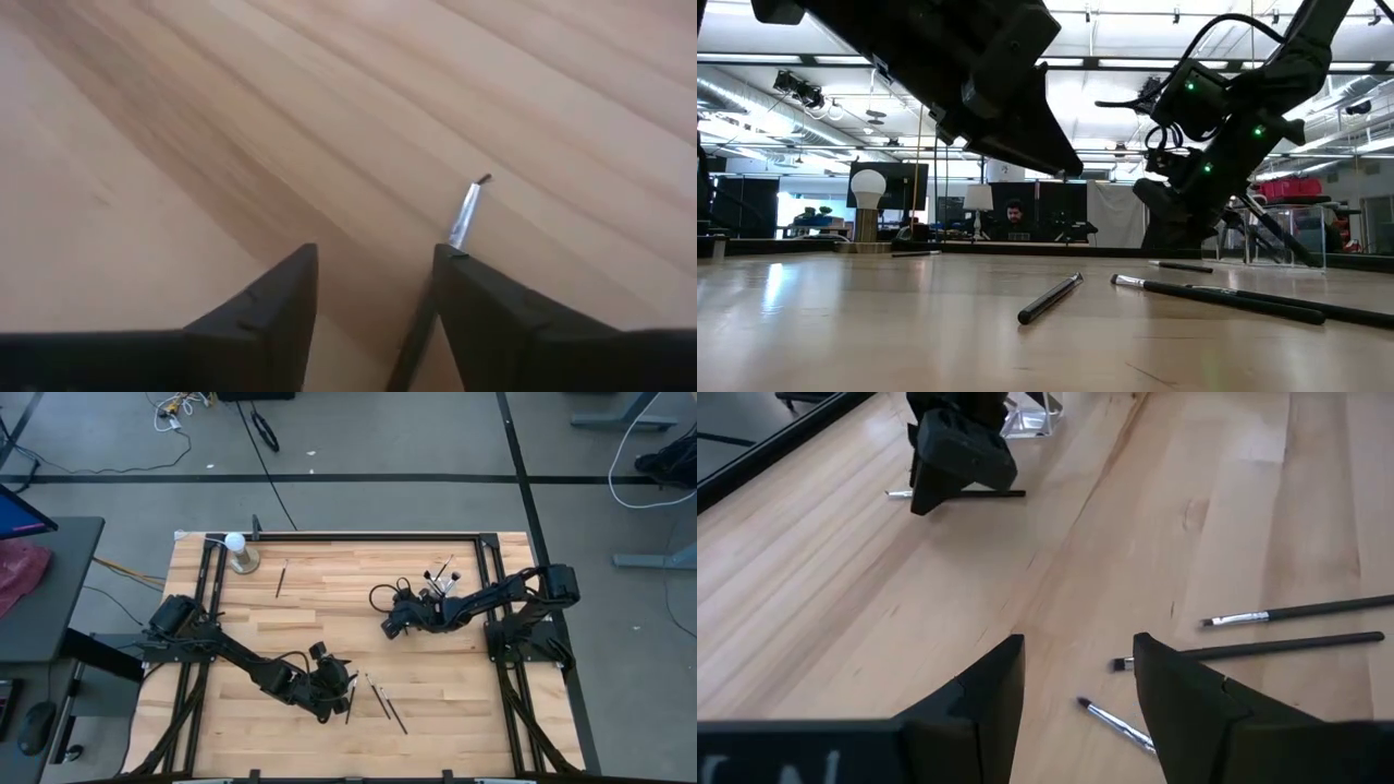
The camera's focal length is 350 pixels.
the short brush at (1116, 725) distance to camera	7.0 inches
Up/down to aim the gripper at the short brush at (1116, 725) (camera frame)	down
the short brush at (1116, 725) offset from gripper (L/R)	0.9 inches right
